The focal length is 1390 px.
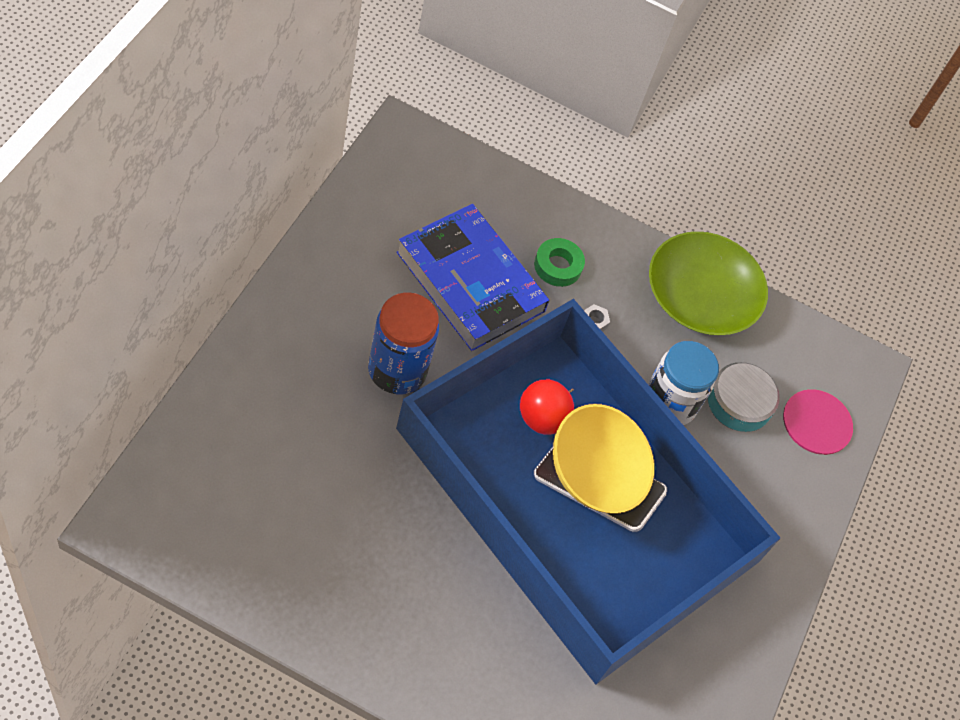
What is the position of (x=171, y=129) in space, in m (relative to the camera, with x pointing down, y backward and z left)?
(-0.238, -1.440, 0.319)

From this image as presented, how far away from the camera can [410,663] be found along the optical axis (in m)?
1.53

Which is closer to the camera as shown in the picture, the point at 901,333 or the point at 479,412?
the point at 479,412

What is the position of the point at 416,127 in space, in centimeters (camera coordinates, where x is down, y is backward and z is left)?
(-31.7, -190.2, 8.7)

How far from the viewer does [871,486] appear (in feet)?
9.05

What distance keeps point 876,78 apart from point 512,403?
1993 millimetres

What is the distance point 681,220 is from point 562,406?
147.7 centimetres

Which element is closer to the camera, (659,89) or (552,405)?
(552,405)

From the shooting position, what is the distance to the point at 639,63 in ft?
9.57

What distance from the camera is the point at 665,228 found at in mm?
2998

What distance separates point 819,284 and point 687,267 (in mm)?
1225

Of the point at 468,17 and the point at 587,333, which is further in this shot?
the point at 468,17

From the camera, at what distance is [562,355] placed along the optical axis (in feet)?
5.75

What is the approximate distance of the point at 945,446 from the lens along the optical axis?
2.84 meters

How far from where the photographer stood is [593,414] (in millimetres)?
1630

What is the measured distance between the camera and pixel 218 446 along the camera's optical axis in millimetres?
1619

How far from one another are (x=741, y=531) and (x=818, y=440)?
0.627ft

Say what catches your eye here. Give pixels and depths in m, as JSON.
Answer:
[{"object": "jar", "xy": [403, 343], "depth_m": 1.587}, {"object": "book", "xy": [472, 276], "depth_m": 1.758}]
